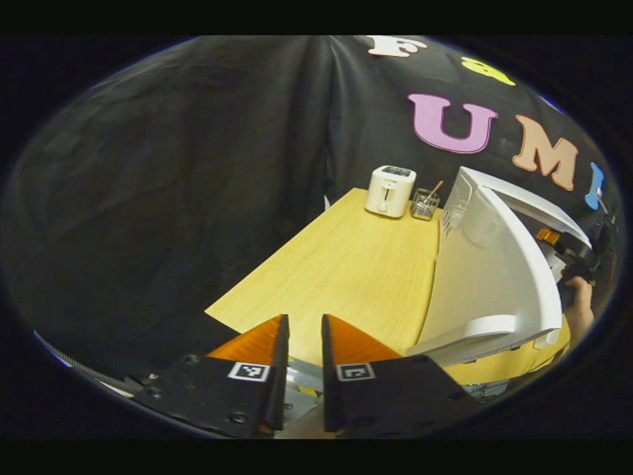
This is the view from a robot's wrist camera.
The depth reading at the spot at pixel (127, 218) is 27 centimetres.
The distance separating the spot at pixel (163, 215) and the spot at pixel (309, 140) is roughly 52 centimetres.
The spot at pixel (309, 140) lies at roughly 63 centimetres from the camera.
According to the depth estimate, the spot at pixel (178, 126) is 28 centimetres from the camera.
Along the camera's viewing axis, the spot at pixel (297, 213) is 77 centimetres out.
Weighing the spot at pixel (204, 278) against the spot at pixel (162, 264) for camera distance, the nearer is the spot at pixel (162, 264).
